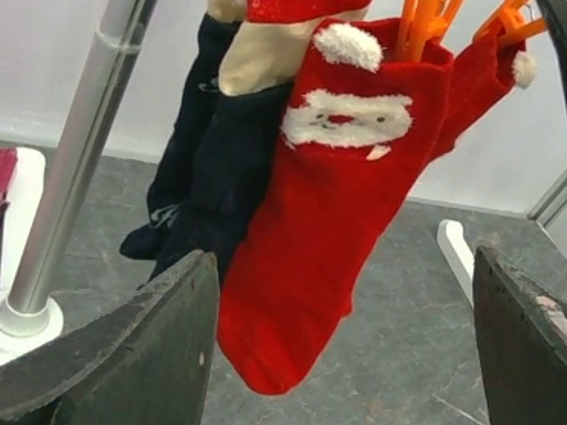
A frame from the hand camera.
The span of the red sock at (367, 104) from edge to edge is 62 millimetres.
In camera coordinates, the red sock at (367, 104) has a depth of 290 millimetres.
